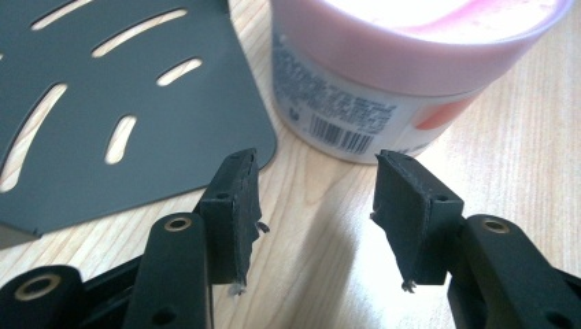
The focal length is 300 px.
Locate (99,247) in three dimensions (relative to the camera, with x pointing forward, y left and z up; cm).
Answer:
(11.4, 7.4, -3.2)

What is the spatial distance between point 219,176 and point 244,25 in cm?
12.4

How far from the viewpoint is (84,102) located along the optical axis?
5.59 inches

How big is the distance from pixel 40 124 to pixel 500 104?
23.0 centimetres

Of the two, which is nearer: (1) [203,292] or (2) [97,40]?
(1) [203,292]

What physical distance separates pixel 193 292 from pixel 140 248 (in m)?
0.077

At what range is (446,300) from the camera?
11.3 cm

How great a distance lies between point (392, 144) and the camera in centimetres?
11.9

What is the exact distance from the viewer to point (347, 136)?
117 mm

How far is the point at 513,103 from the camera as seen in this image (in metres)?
0.160

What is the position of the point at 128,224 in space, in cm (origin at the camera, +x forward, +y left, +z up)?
(11.8, 6.5, -2.4)

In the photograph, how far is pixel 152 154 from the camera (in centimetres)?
13.2

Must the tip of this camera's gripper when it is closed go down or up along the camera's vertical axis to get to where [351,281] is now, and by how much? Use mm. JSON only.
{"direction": "down", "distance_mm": 38}

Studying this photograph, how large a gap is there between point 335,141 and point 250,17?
10.3cm

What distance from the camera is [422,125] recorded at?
0.325 feet

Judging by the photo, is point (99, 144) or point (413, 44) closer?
point (413, 44)

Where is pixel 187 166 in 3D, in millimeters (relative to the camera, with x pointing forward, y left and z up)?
(130, 45, -1)

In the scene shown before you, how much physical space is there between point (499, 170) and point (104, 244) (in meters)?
0.176

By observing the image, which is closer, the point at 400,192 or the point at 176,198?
the point at 400,192

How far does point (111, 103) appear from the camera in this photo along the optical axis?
14.3 centimetres

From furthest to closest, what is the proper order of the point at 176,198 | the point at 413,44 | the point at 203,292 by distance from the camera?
the point at 176,198 > the point at 413,44 > the point at 203,292

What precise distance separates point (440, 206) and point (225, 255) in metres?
0.053

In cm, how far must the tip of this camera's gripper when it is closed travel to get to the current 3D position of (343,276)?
3.7

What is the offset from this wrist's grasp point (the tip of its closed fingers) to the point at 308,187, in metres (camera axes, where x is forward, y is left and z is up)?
(0.017, 0.002, -0.002)

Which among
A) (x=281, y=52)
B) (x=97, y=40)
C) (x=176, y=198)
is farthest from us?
(x=97, y=40)

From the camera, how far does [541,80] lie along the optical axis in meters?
0.170

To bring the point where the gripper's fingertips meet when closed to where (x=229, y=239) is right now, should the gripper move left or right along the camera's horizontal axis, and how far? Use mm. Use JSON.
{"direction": "left", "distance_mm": 24}
